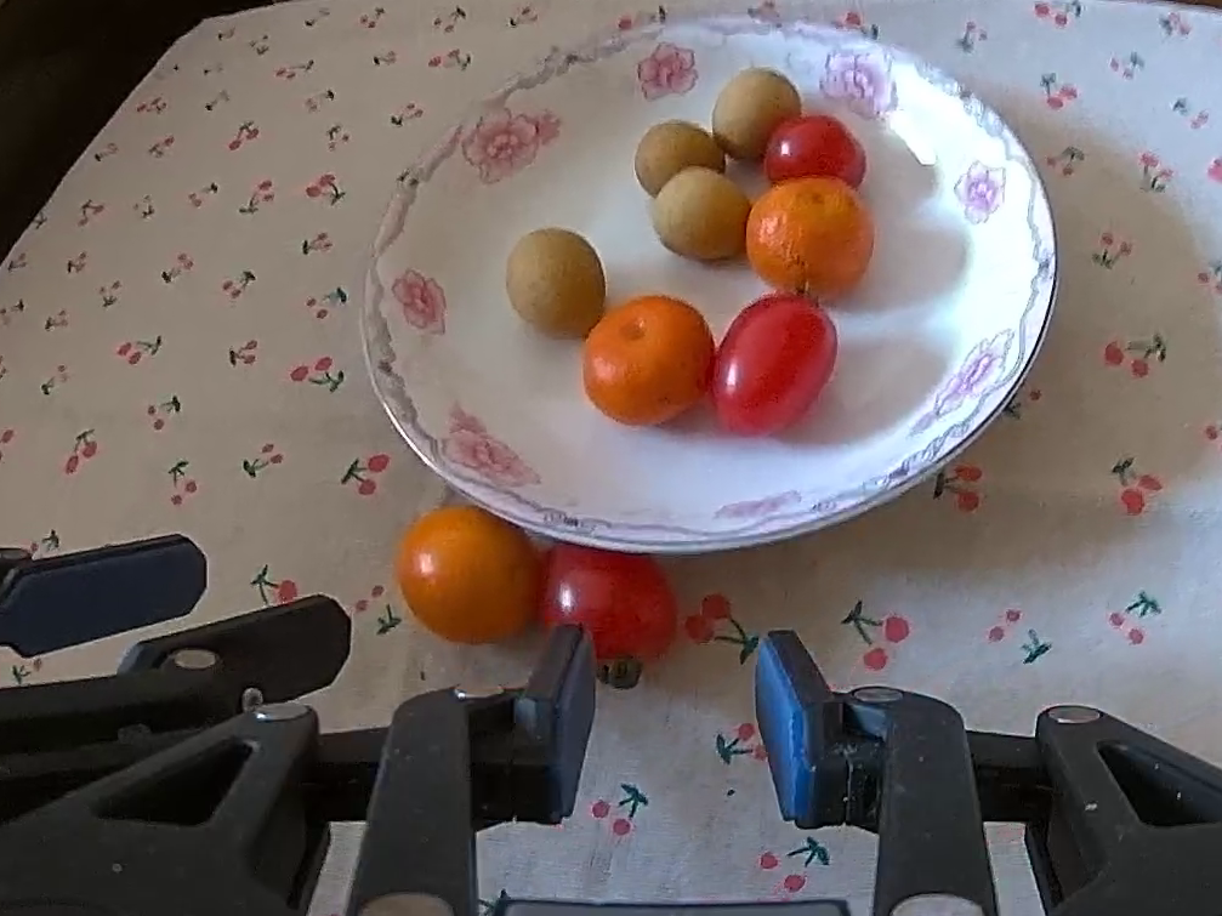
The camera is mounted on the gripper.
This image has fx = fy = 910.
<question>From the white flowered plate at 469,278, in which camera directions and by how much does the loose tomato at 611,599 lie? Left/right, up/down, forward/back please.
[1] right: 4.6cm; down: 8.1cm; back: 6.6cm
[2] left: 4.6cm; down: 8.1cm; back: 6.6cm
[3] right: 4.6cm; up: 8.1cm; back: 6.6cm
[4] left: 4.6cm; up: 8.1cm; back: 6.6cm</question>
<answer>[1]</answer>
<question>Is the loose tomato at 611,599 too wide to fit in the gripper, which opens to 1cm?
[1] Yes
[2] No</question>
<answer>[1]</answer>
